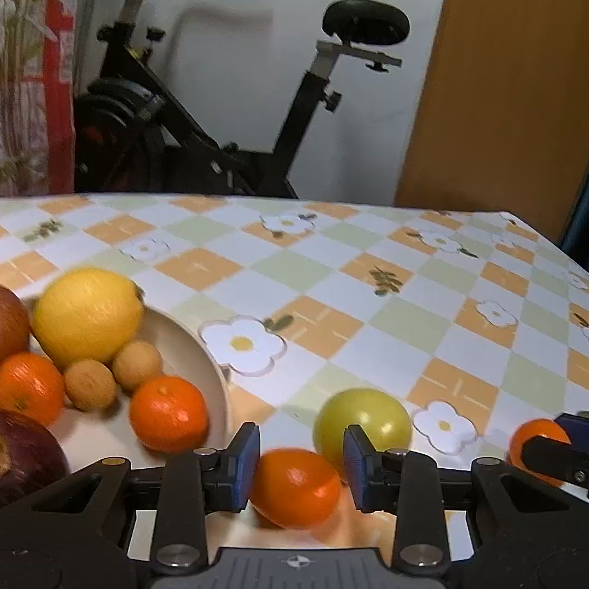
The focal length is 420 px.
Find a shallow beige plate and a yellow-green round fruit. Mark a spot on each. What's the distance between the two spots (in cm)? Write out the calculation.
Shallow beige plate: pixel (87, 436), depth ≈ 18.2 cm
Yellow-green round fruit: pixel (385, 421), depth ≈ 17.8 cm
Gap across the image ≈ 14.4 cm
Depth gap = 18.2 - 17.8 = 0.4 cm
Straight-line distance = √(gap across the image² + depth gap²) = √(14.4² + 0.4²) = 14.4 cm
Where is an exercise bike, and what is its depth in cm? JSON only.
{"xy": [127, 109], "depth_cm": 92.8}
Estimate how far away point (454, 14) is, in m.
0.46
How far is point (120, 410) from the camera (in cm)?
19.9
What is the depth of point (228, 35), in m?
1.03
